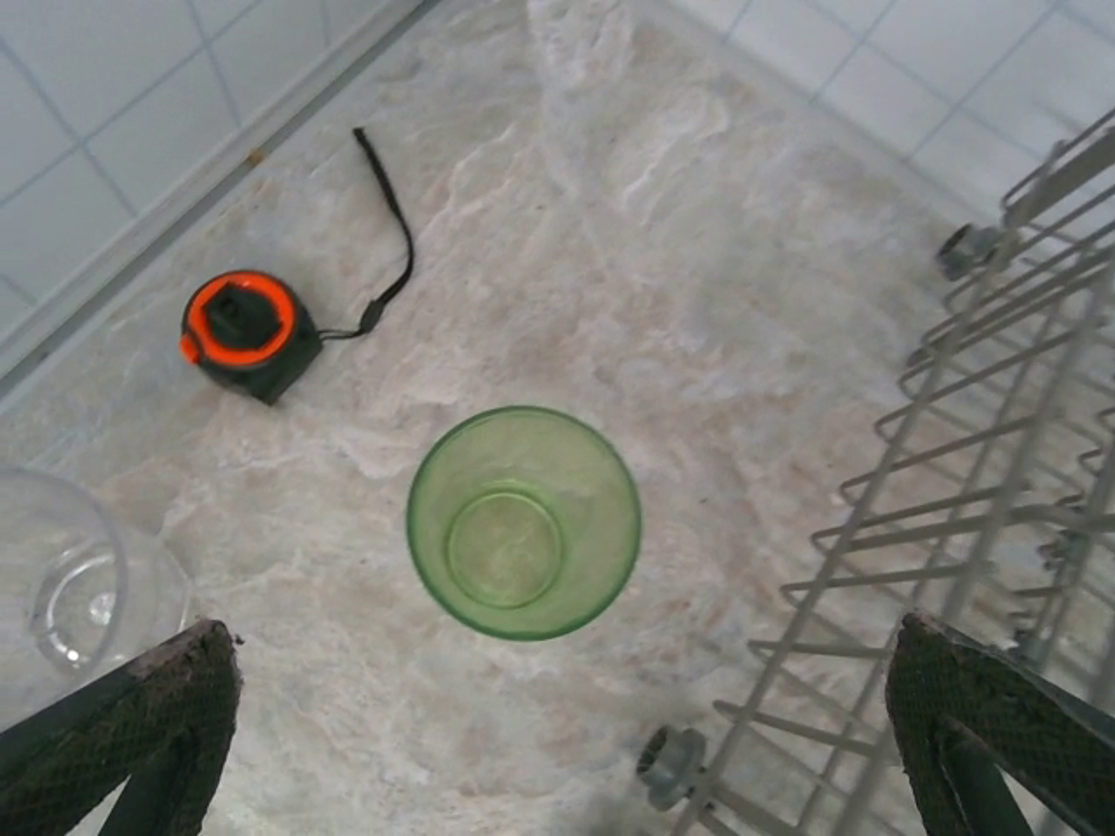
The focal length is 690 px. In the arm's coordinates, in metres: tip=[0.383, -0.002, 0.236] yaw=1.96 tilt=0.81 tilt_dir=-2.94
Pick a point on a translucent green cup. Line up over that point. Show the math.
Translucent green cup: pixel (525, 521)
Spot straight below the gripper: (468, 647)
Error right in the image: about 0.026 m
Error up in the image: about 0.058 m
Image right, in the arm's axes = (cos(yaw), sin(yaw)) = (cos(1.96), sin(1.96)) = (-0.379, 0.925)
Image up, in the arm's axes = (-sin(yaw), cos(yaw)) = (-0.925, -0.379)
Move = error right * image right + error up * image up = 0.026 * (-0.379, 0.925) + 0.058 * (-0.925, -0.379) = (-0.064, 0.002) m
Target = tip + move = (0.383, -0.002) + (-0.064, 0.002) = (0.319, 0.000) m
Distance to move = sqrt((-0.064)^2 + 0.002^2) = 0.064 m
Lined up already (within 0.02 m)? 0.064 >= 0.02, so no
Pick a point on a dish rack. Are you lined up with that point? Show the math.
Dish rack: pixel (1032, 530)
Spot straight below the gripper: (468, 647)
Error right in the image: about 0.302 m
Error up in the image: about 0.056 m
Image right, in the arm's axes = (cos(yaw), sin(yaw)) = (cos(1.96), sin(1.96)) = (-0.379, 0.925)
Image up, in the arm's axes = (-sin(yaw), cos(yaw)) = (-0.925, -0.379)
Move = error right * image right + error up * image up = 0.302 * (-0.379, 0.925) + 0.056 * (-0.925, -0.379) = (-0.166, 0.258) m
Target = tip + move = (0.383, -0.002) + (-0.166, 0.258) = (0.217, 0.256) m
Distance to move = sqrt((-0.166)^2 + 0.258^2) = 0.307 m
Lined up (within 0.02 m)? 0.307 >= 0.02, so no
